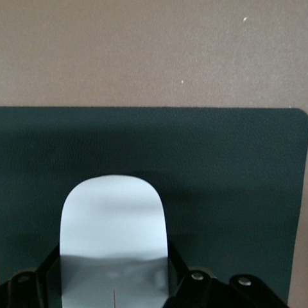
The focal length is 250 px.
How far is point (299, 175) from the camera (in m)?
0.159
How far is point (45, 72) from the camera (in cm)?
15.3
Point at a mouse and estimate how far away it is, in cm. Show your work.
Position in the image: (113, 218)
Edges: (59, 241), (167, 241)
Size in pixels = 167 − 59 = 108 px
True size ≈ 6.0 cm
Distance = focal length × true size ÷ size in pixels = 250 × 6.0 ÷ 108 = 13.9 cm
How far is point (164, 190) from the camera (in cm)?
16.3
